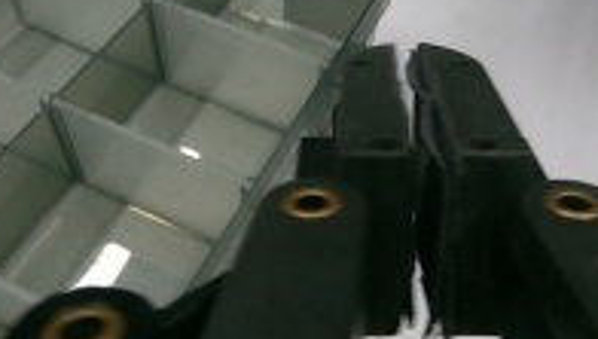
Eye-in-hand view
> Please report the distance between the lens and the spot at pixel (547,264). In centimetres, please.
Around 6.5 centimetres.
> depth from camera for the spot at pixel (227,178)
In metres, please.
0.177 metres or so.
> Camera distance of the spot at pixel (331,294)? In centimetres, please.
6.2 centimetres or so.
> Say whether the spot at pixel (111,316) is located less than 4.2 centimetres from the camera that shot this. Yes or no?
no
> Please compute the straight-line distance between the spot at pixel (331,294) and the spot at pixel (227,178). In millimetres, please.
My estimate is 118 millimetres.
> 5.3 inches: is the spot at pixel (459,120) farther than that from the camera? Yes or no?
no
